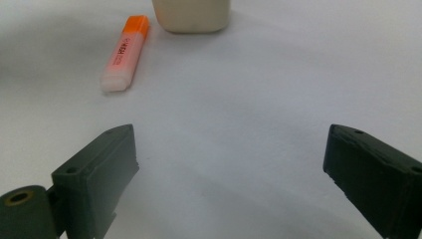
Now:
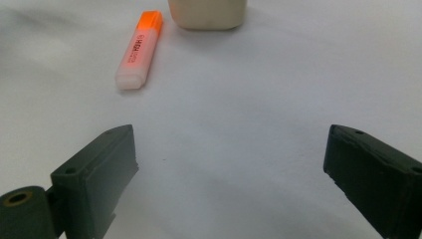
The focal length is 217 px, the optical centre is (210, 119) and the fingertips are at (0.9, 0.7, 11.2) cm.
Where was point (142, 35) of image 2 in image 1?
[128, 38]
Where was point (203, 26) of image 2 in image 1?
[188, 29]
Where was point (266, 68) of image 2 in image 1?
[250, 68]
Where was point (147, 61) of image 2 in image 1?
[133, 63]
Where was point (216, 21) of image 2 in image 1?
[201, 24]
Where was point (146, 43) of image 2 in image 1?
[132, 46]
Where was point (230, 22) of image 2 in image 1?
[215, 25]
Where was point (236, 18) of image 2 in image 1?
[221, 21]
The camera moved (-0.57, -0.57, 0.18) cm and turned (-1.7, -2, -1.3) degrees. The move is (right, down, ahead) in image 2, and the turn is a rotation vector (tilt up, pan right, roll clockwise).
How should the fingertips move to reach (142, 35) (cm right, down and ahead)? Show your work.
Match in image 1: (128, 38)
Lens distortion: small
Without the rotation = (128, 38) rotated by (1.7, 2, 1.3) degrees = (138, 30)
Shift in y = 30 − 35 = -5 px, too small to triangulate
Estimated depth ≈ 21.5 cm
Right of the camera = (x − centre x) × depth / focal length = (142 − 210) × 21.5 / 217 = -6.7 cm
Down from the camera = (y − centre y) × depth / focal length = (35 − 119) × 21.5 / 217 = -8.3 cm
Offset = (right, down, depth) − fingertips = (-6.7, -8.3, 21.5) − (0.9, 0.7, 11.2) = (-7.6, -9.0, 10.3) cm
Is that point where the fingertips would close? no
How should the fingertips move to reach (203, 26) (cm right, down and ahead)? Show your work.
Match in image 1: (188, 29)
Lens distortion: small
Without the rotation = (188, 29) rotated by (1.7, 2, 1.3) degrees = (198, 21)
Shift in x = 198 − 203 = -5 px, too small to triangulate
Estimated depth ≈ 22.6 cm
Right of the camera = (x − centre x) × depth / focal length = (203 − 210) × 22.6 / 217 = -0.7 cm
Down from the camera = (y − centre y) × depth / focal length = (26 − 119) × 22.6 / 217 = -9.7 cm
Offset = (right, down, depth) − fingertips = (-0.7, -9.7, 22.6) − (0.9, 0.7, 11.2) = (-1.6, -10.4, 11.4) cm
Is that point where the fingertips would close? no
